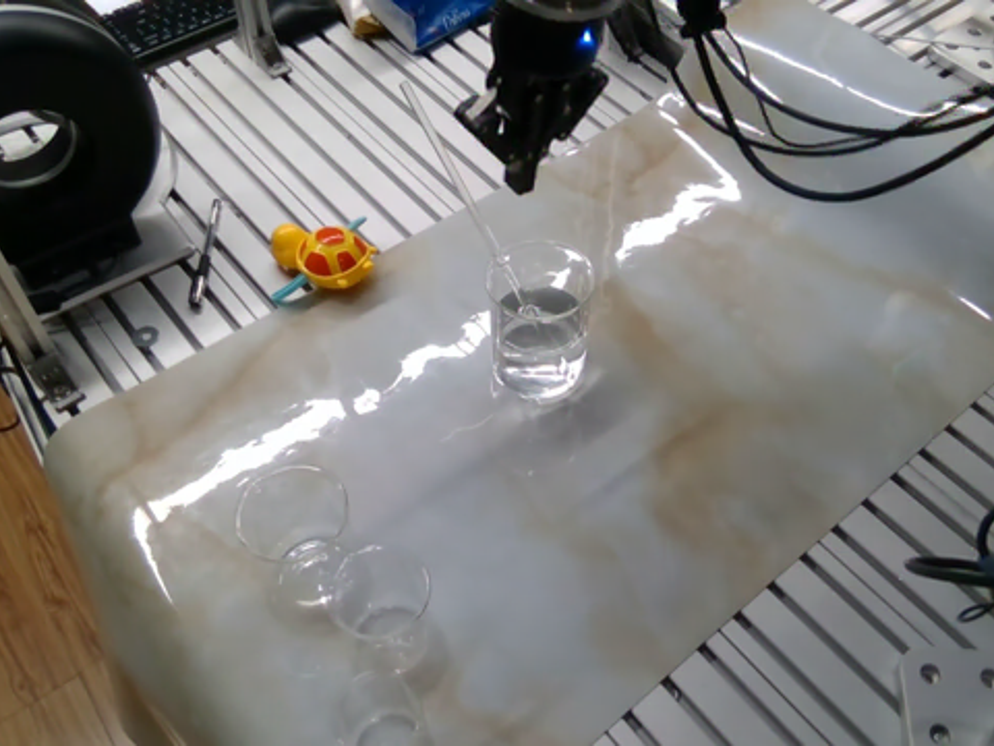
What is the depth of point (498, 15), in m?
0.620
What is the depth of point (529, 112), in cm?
66.8
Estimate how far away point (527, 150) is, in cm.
70.2
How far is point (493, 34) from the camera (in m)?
0.635
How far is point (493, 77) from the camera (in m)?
0.649
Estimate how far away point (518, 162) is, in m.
0.716
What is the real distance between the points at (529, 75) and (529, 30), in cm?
4.4
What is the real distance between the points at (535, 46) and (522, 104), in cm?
5.7
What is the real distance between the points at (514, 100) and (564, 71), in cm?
4.5
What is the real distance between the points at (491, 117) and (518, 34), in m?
0.066
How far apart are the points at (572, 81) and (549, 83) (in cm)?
1.6
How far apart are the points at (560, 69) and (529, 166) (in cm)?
10.8
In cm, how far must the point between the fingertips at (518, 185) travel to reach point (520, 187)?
1.5
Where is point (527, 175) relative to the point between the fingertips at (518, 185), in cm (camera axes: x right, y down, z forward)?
0.7, -0.4, -2.2
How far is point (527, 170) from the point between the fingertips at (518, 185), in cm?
2.7
